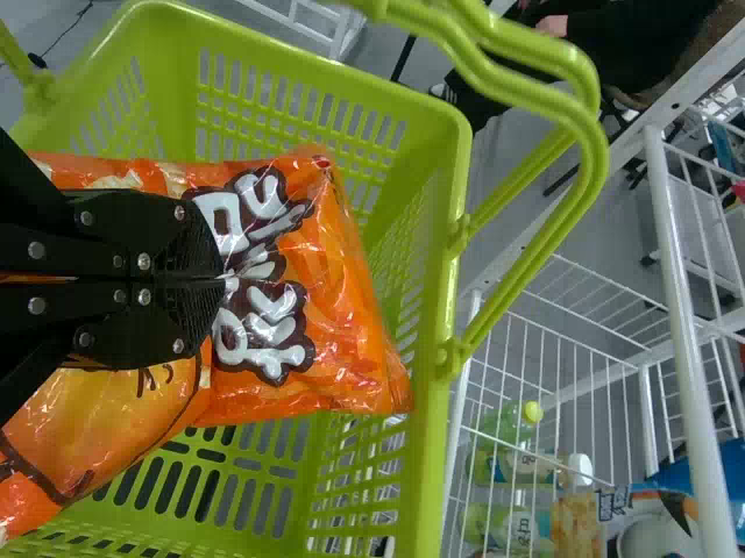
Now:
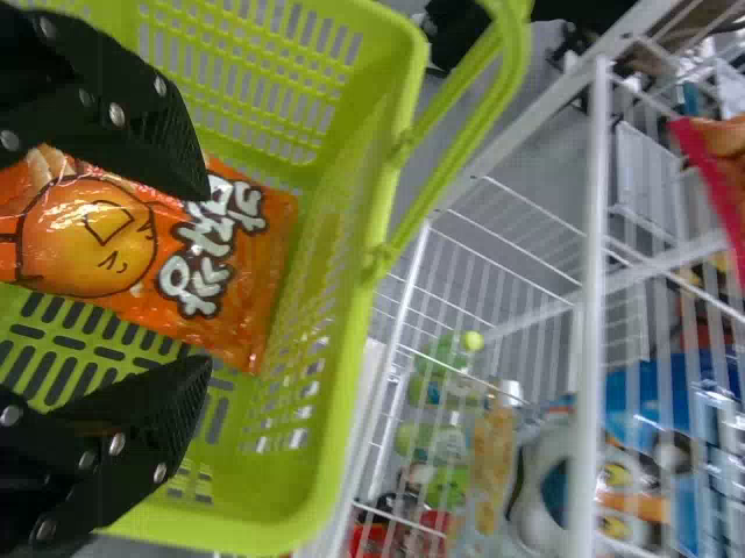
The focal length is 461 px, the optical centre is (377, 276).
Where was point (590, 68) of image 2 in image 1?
[642, 137]
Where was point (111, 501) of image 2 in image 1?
out of view
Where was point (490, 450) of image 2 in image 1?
[574, 543]
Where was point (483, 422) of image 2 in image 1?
[561, 509]
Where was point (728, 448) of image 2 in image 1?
out of view
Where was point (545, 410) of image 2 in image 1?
[632, 496]
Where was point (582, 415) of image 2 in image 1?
[710, 533]
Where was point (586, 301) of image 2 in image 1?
[684, 392]
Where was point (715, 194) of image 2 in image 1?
out of view
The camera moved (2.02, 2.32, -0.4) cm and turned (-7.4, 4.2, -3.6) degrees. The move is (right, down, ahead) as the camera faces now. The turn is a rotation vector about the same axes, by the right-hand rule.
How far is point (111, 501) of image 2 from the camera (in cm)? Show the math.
In image 1: out of view, so can't triangulate
Depth ≈ 11.8 cm
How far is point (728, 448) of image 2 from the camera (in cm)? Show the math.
In image 1: out of view, so can't triangulate
Depth ≈ 33.3 cm
